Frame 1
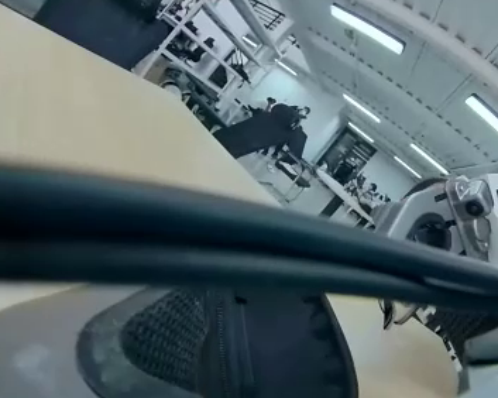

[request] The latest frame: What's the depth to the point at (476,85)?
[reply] 4.3 ft
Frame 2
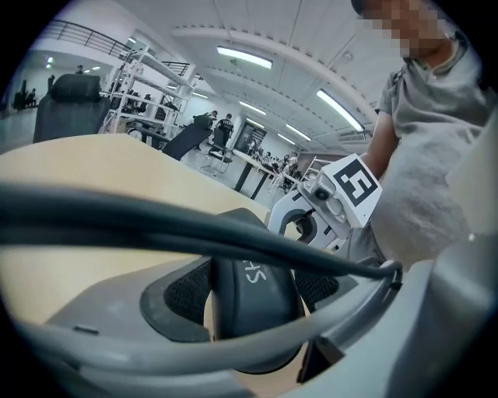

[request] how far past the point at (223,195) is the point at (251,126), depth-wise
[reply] 14.0 ft
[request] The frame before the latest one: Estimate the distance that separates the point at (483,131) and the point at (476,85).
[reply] 3.5 ft
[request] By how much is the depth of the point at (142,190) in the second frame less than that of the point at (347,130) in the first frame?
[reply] 11.8 ft
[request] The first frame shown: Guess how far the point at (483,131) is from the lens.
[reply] 5.9 ft
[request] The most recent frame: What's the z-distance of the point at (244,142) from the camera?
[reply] 15.6 ft
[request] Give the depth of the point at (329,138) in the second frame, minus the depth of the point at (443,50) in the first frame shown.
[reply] 7.9 ft
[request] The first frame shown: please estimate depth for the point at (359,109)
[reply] 11.8 ft
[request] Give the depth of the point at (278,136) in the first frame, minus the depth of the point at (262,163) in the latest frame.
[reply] -1.6 ft
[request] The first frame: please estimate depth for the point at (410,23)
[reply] 4.3 ft
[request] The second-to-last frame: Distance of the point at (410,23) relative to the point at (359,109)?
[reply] 7.7 ft
